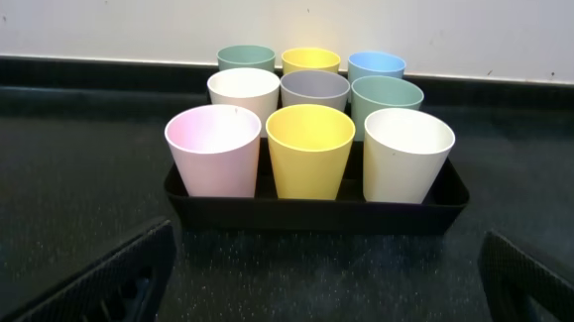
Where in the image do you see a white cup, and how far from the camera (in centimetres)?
(406,154), 25.9 cm
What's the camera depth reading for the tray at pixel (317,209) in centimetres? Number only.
27.6
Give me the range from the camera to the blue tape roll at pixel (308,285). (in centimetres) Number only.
Not in the image.
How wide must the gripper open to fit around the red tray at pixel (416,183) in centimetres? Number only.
Not found.
